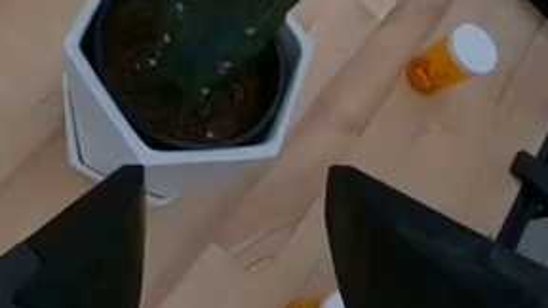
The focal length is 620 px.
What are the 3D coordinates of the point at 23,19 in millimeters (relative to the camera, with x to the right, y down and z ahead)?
(-189, -100, 437)

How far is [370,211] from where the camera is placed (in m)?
0.09

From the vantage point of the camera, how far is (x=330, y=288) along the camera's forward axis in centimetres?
50.1

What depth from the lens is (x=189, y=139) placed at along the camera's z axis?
33.2 centimetres

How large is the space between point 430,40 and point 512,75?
0.326ft

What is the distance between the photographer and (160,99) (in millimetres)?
331

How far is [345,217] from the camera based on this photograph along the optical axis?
3.93 inches

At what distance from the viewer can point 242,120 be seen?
35.2 cm

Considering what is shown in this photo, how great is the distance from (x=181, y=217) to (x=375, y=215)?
381 mm

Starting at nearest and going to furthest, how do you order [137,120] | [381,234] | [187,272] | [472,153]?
[381,234]
[137,120]
[187,272]
[472,153]

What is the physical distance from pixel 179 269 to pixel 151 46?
184mm

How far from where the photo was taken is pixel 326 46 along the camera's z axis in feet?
1.83

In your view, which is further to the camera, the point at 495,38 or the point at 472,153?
the point at 495,38

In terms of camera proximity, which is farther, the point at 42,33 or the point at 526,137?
the point at 526,137

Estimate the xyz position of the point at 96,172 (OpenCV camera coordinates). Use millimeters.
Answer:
(-123, 13, 415)

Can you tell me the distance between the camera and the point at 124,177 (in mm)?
97

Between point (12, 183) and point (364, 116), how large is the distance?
0.30 meters
